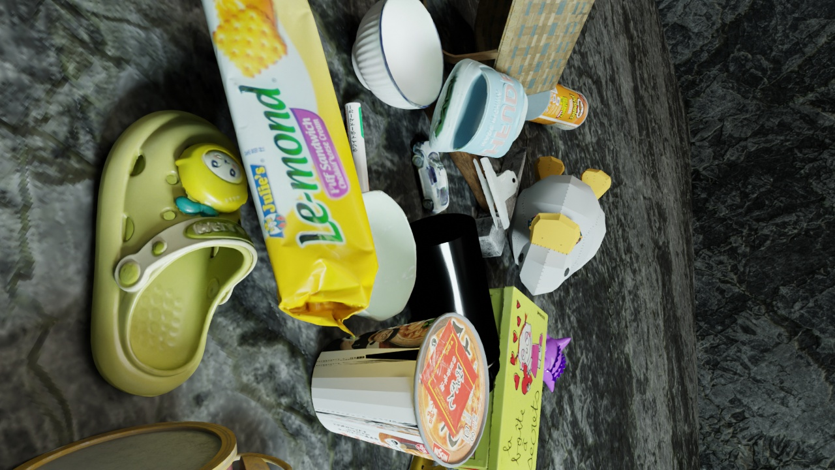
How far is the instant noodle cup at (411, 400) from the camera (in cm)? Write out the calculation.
Edge pixels: (310, 390), (489, 390)
True size across the view ≈ 15.7 cm
Size in the image = 489 - 310 = 179 px
Focal length ≈ 600 px
Depth = focal length * true size / size in the image = 600 * 15.7 / 179 = 52.6 cm
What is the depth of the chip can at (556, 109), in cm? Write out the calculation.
Edge pixels: (528, 106), (588, 106)
True size across the view ≈ 10.6 cm
Size in the image = 588 - 528 = 60 px
Depth = focal length * true size / size in the image = 600 * 10.6 / 60 = 106.0 cm
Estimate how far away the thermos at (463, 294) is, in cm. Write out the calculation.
Edge pixels: (459, 213), (490, 390)
True size across the view ≈ 19.6 cm
Size in the image = sqrt((490 - 459)^2 + (390 - 213)^2) = 180 px
Depth = focal length * true size / size in the image = 600 * 19.6 / 180 = 65.3 cm
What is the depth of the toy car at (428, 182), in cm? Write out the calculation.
Edge pixels: (421, 141), (440, 213)
True size across the view ≈ 8.9 cm
Size in the image = sqrt((440 - 421)^2 + (213 - 141)^2) = 74 px
Depth = focal length * true size / size in the image = 600 * 8.9 / 74 = 72.2 cm
